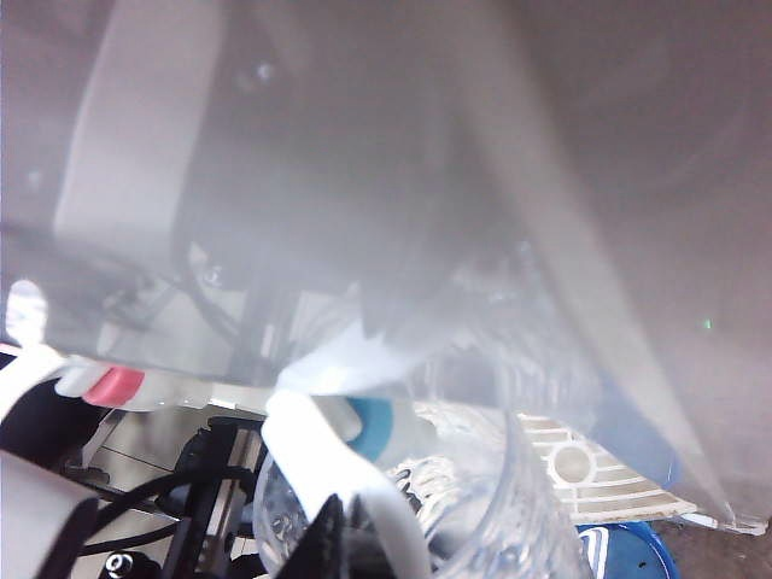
### Please estimate how far the red-banded tap located at <111, 386> lies ahead of the gripper tips along its pointing axis.
7.7 centimetres.

### Is the red-banded tap located at <111, 386> on the left or right of the gripper as seen in the photo?
Left.

